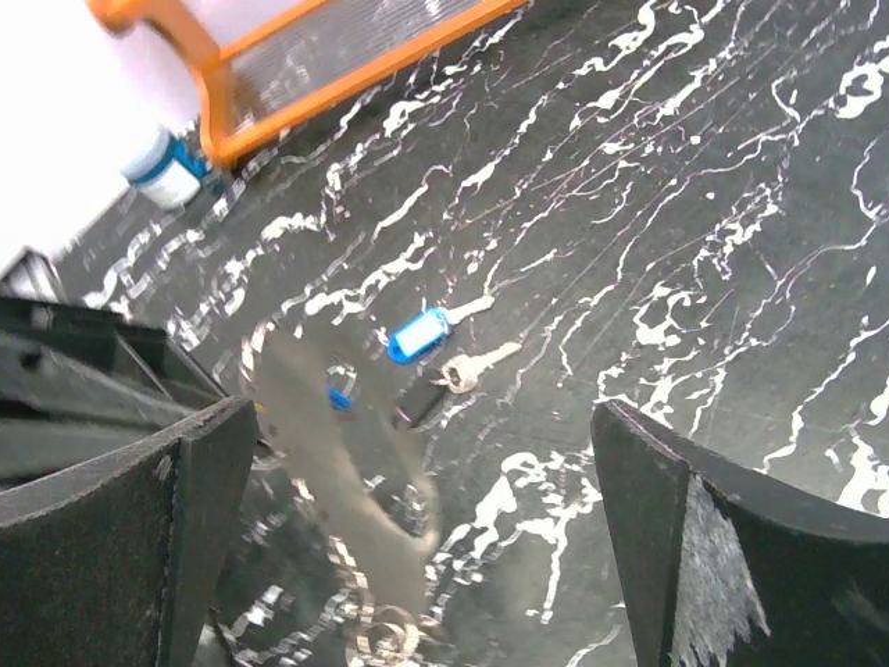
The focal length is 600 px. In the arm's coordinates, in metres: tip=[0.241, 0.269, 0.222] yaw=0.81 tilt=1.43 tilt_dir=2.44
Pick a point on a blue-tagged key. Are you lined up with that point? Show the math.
Blue-tagged key: at (420, 334)
Where the gripper would land if it went straight down: (593, 561)
Offset right in the picture ≈ -0.095 m
Offset up in the picture ≈ 0.155 m
Picture right, in the arm's axes = (cos(yaw), sin(yaw)) = (cos(0.81), sin(0.81)) = (0.689, 0.724)
Picture up, in the arm's axes = (-sin(yaw), cos(yaw)) = (-0.724, 0.689)
Move = offset right × picture right + offset up × picture up = -0.095 × (0.689, 0.724) + 0.155 × (-0.724, 0.689) = (-0.178, 0.038) m
Goal = tip + move = (0.241, 0.269) + (-0.178, 0.038) = (0.063, 0.307) m
Distance to move = √((-0.178)² + 0.038²) = 0.182 m
Lined up (within 0.02 m)? 0.182 ≥ 0.02, so no
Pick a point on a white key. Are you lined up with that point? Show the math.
White key: at (466, 367)
Where the gripper would land if it went straight down: (593, 561)
Offset right in the picture ≈ -0.065 m
Offset up in the picture ≈ 0.126 m
Picture right, in the arm's axes = (cos(yaw), sin(yaw)) = (cos(0.81), sin(0.81)) = (0.689, 0.724)
Picture up, in the arm's axes = (-sin(yaw), cos(yaw)) = (-0.724, 0.689)
Move = offset right × picture right + offset up × picture up = -0.065 × (0.689, 0.724) + 0.126 × (-0.724, 0.689) = (-0.136, 0.040) m
Goal = tip + move = (0.241, 0.269) + (-0.136, 0.040) = (0.105, 0.309) m
Distance to move = √((-0.136)² + 0.040²) = 0.142 m
Lined up (within 0.02 m)? 0.142 ≥ 0.02, so no
